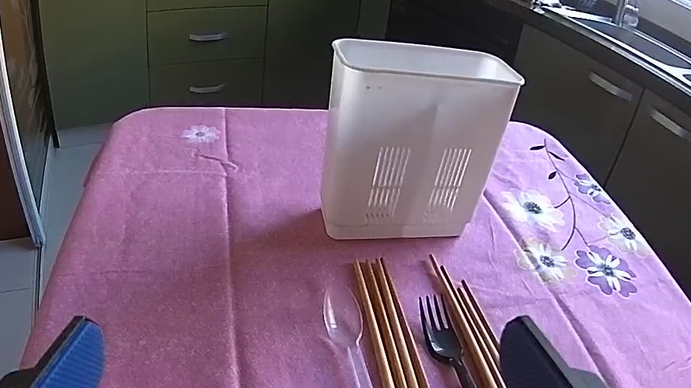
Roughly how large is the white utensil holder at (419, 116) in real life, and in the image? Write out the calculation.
Real span ≈ 16.4 cm
Edges: (413, 236), (430, 46)
Span in the image = sqrt((430 - 413)^2 + (236 - 46)^2) = 191 px
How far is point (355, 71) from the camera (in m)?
0.31
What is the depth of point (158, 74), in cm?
179.0
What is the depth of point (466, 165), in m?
0.37
